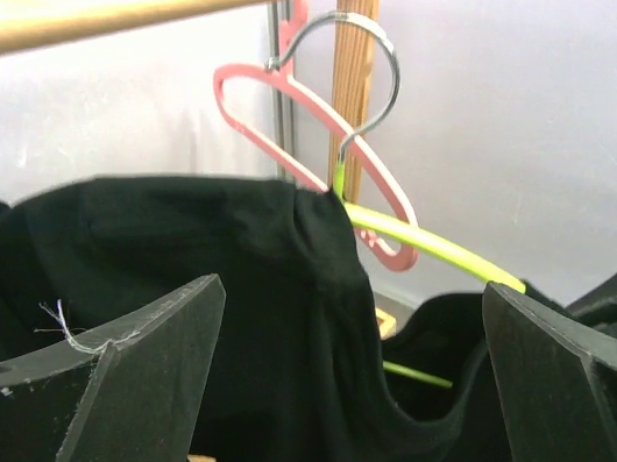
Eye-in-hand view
Distance from the claw tips to the black t-shirt seen at (307, 428) is estimated at 0.136 m.
The approach-axis offset between the TCP and the wooden rod seen at (21, 21) is 0.165 m.
Seen from the wrist camera, the wooden rod seen at (21, 21) is offset from the fingertips by 0.183 m left.
